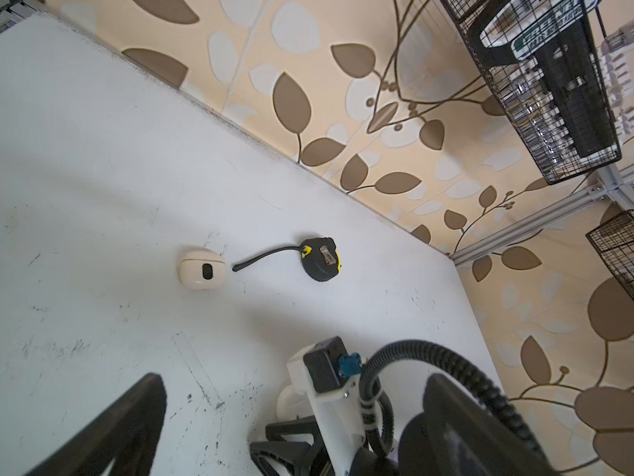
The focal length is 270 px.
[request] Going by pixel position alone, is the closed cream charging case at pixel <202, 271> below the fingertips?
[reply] no
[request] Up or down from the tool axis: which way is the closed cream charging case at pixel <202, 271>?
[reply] down
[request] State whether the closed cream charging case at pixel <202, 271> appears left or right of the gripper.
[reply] left
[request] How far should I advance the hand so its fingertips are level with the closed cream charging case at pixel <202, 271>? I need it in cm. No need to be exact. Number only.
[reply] 20
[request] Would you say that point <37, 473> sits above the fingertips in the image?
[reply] no
